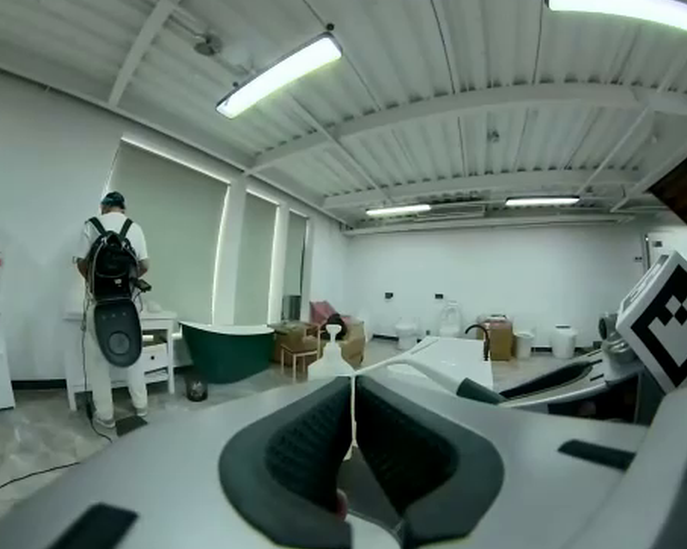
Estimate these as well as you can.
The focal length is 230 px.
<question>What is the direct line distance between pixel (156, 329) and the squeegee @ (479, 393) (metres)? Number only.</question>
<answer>2.71</answer>
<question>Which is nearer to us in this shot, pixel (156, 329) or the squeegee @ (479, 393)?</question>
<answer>squeegee @ (479, 393)</answer>
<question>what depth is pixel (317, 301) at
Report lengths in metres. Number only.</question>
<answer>5.09</answer>
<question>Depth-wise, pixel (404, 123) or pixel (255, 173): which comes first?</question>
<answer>pixel (404, 123)</answer>
